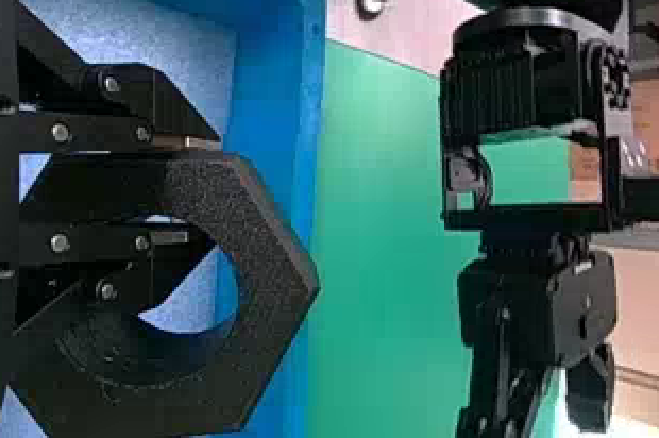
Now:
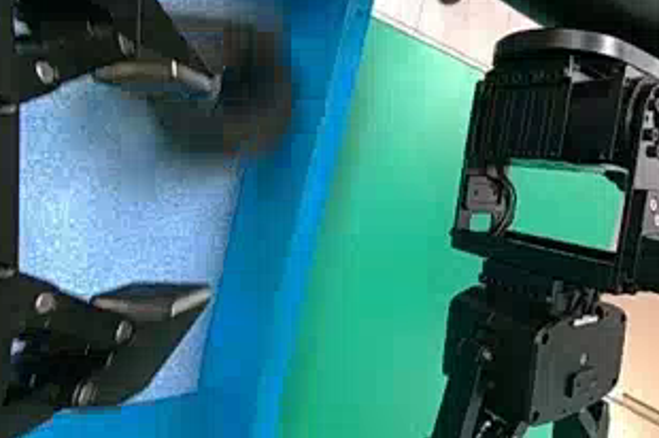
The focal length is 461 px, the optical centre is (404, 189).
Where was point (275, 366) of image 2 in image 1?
[293, 387]
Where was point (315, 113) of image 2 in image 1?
[290, 130]
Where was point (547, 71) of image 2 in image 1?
[506, 48]
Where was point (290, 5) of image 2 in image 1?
[240, 32]
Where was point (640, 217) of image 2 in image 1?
[617, 161]
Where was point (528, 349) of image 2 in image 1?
[543, 300]
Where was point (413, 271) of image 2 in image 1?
[396, 275]
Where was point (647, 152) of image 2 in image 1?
[610, 103]
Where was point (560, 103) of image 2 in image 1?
[524, 74]
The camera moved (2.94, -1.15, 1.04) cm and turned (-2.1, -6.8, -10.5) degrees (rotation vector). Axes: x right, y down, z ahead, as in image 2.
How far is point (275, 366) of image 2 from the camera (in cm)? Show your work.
Same point in image 1: (293, 387)
Lens distortion: small
Without the rotation = (293, 387) rotated by (2.1, 6.8, 10.5) degrees = (319, 345)
Shift in x = 319 - 275 = 44 px
Pixels from centre = 319 - 404 = -85 px
Depth = (focal length · move right - pixels from centre · move ahead) / shift = (461 · 2.94 - (-85) · 1.04) / 44 = (1355.34 - (-88.4)) / 44 = 1443.74 / 44 = 32.8 cm
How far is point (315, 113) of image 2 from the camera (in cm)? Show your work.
Same point in image 1: (290, 130)
Lens distortion: small
Without the rotation = (290, 130) rotated by (2.1, 6.8, 10.5) degrees = (360, 100)
Shift in x = 360 - 315 = 45 px
Pixels from centre = 360 - 404 = -44 px
Depth = (focal length · move right - pixels from centre · move ahead) / shift = (461 · 2.94 - (-44) · 1.04) / 45 = (1355.34 - (-45.76)) / 45 = 1401.1 / 45 = 31.1 cm
